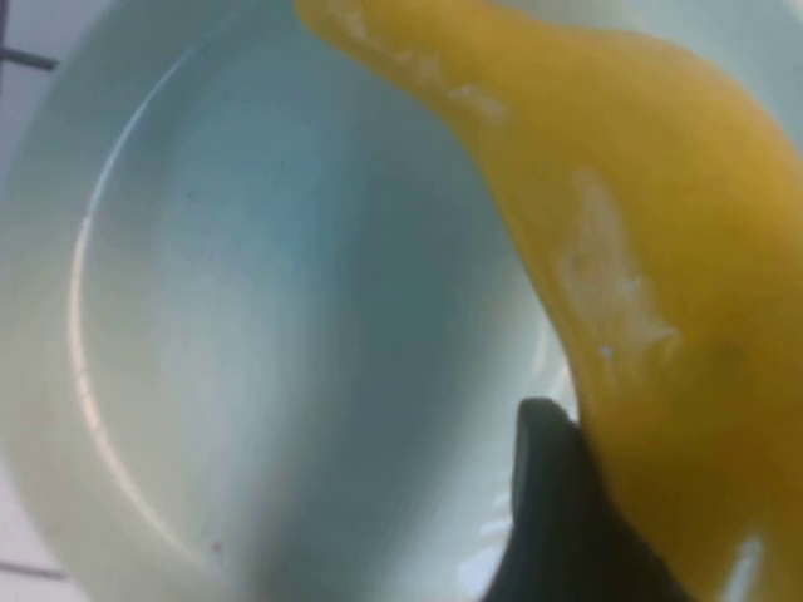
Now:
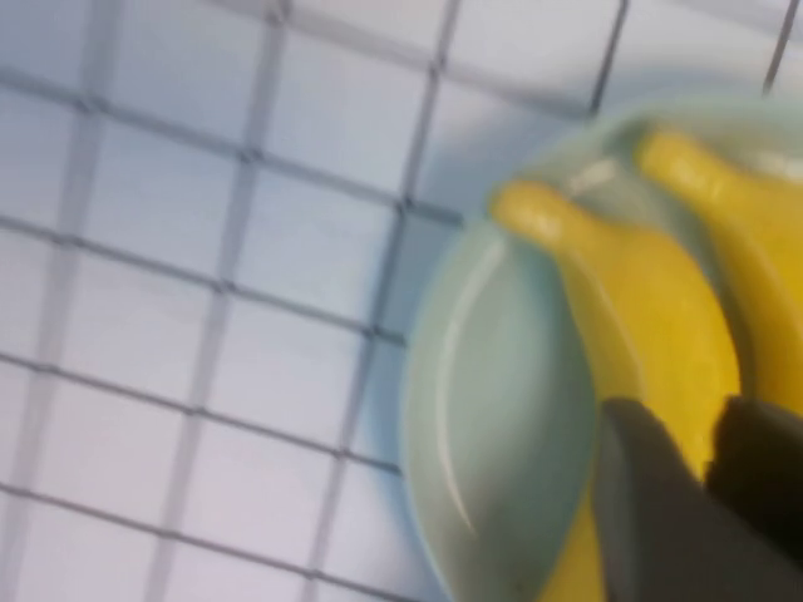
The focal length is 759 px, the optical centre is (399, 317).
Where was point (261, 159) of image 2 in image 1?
out of view
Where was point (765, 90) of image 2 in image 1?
out of view
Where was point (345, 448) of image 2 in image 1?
out of view
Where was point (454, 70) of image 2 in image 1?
out of view
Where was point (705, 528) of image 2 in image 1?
on the gripper
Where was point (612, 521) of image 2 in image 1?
on the gripper
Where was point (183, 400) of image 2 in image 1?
out of view
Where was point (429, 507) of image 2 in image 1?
[73, 486]
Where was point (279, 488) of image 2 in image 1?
out of view
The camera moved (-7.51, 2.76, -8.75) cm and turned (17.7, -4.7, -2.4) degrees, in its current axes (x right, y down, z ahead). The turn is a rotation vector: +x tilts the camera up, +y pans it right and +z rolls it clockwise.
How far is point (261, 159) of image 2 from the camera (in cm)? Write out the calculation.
Same point in image 1: out of view, so can't triangulate
Depth by eye ~ 26.0 cm
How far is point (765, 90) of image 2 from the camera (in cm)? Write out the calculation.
Same point in image 1: out of view, so can't triangulate
Depth by eye ~ 25.6 cm
